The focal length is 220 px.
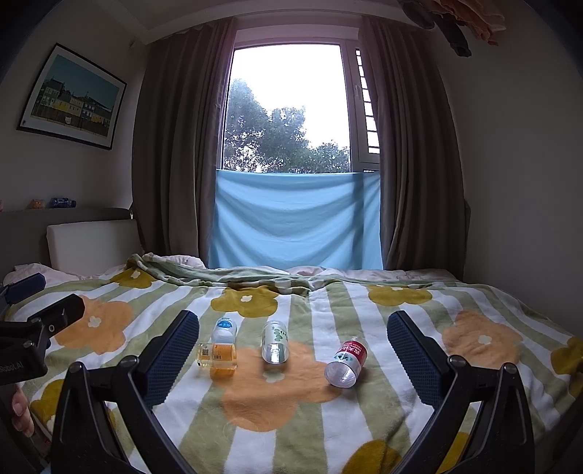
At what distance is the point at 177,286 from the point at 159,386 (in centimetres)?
83.2

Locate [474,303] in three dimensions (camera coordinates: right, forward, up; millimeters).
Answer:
(563, 517, -169)

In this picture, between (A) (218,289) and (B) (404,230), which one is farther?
(B) (404,230)

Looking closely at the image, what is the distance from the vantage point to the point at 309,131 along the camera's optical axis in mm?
1210

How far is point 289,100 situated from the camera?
1174 millimetres

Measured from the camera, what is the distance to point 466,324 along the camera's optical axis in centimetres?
44.9

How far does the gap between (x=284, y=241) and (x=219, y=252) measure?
1.240ft

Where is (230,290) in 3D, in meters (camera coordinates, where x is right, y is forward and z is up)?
(-0.228, 0.782, -0.149)

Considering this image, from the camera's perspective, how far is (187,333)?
0.093 metres

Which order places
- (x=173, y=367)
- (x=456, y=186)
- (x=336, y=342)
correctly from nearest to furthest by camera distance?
(x=173, y=367)
(x=336, y=342)
(x=456, y=186)

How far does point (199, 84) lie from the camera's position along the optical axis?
0.921 m

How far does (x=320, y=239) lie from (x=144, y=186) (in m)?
1.069

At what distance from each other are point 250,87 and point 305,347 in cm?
145.4

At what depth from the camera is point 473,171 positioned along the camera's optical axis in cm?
87.5

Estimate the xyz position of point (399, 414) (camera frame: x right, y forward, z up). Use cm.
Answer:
(16.0, 24.5, -25.2)

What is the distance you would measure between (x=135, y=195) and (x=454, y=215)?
1.847 m

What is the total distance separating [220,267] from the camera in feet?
4.092

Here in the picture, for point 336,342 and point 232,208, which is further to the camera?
point 232,208

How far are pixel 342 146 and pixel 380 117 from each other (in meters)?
0.297

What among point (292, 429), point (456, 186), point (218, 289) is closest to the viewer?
point (292, 429)

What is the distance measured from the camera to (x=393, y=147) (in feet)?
3.392

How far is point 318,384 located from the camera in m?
0.344
